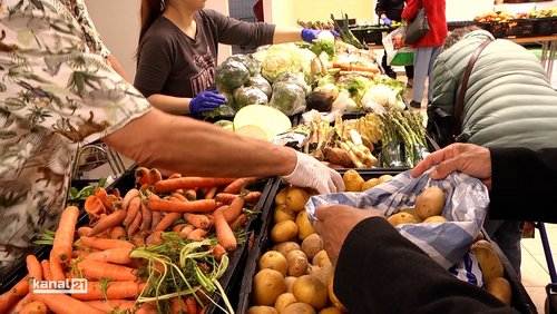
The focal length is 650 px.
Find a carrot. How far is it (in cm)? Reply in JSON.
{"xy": [189, 183], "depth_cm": 155.6}
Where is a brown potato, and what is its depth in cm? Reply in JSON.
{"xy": [311, 292], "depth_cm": 122.8}
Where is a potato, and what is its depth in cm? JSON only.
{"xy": [267, 287], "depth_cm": 125.0}
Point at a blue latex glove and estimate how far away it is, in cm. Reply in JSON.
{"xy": [314, 33], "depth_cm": 307.2}
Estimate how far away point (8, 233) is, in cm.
130.8
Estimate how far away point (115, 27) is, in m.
3.944
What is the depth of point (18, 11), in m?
1.134
